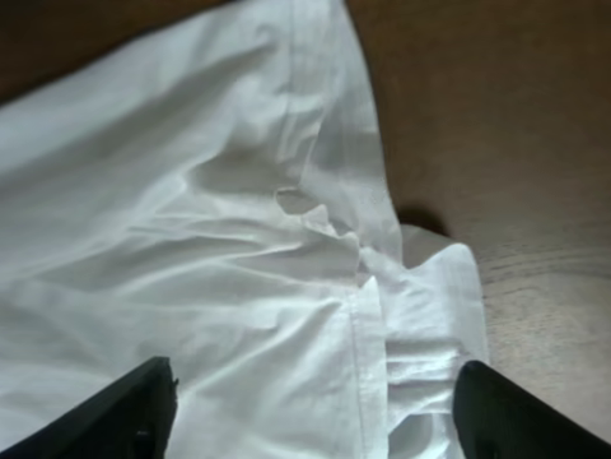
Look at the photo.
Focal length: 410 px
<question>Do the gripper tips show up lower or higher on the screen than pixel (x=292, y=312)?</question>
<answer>Lower</answer>
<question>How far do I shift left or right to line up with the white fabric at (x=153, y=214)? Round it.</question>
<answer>Left: 10 centimetres</answer>
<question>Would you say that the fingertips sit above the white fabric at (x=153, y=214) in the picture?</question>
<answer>No</answer>
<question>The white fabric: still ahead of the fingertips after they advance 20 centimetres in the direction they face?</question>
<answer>No</answer>
